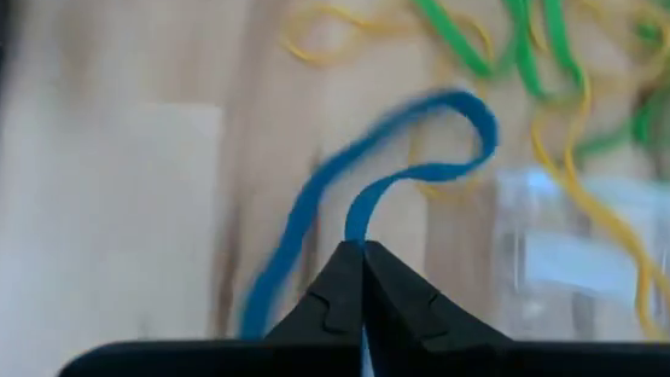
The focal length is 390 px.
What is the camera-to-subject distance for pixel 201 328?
0.506 ft

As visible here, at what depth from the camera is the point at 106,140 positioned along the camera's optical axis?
0.539 feet

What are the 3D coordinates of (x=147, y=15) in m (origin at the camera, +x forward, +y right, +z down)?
(0.172, -0.082, -0.076)

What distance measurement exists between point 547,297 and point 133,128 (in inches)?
7.24

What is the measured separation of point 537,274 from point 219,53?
0.530 feet

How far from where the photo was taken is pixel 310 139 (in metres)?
0.17

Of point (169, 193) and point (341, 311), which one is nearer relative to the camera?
point (341, 311)

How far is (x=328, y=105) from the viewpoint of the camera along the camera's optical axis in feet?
0.55

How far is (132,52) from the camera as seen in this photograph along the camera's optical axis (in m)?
0.17

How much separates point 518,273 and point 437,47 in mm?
100

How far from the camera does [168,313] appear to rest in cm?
15.5

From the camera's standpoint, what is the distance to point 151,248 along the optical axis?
15.8cm

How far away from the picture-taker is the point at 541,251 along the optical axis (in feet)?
0.52

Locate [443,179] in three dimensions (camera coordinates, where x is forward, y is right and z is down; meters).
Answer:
(0.163, 0.045, -0.004)

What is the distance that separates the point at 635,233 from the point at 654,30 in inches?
3.46

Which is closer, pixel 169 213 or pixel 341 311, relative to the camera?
pixel 341 311

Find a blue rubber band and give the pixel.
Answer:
[429,139]
